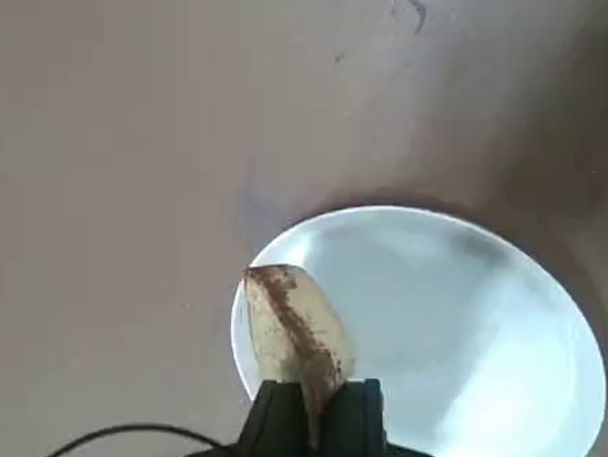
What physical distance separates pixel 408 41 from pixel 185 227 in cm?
15.5

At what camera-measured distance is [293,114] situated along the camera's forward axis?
0.236 m

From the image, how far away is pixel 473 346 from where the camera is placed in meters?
0.244

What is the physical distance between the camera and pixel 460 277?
231 millimetres

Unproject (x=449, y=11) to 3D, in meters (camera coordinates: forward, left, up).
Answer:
(0.192, -0.054, 0.081)

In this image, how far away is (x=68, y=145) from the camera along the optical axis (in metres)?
0.299

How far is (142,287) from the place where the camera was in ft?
1.067

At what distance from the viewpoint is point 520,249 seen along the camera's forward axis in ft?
0.719

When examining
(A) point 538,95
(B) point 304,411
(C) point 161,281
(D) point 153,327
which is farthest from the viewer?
(D) point 153,327

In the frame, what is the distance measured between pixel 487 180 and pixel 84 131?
20.9 cm

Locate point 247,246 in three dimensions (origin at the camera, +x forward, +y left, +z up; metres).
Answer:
(0.280, 0.029, -0.010)

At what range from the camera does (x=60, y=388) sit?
0.412m

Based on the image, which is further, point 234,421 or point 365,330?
point 234,421

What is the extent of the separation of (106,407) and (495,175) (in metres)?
0.333

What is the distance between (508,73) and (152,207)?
0.195 meters

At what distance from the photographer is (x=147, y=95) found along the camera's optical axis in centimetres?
26.3

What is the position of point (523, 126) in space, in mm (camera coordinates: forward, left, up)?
(198, -86, 40)

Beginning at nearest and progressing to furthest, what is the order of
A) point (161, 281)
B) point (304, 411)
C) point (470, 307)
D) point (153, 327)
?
point (304, 411) < point (470, 307) < point (161, 281) < point (153, 327)

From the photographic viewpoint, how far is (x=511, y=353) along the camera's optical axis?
0.237m

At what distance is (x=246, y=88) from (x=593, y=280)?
0.571 feet

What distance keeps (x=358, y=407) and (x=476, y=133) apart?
128mm

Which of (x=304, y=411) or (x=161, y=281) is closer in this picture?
(x=304, y=411)
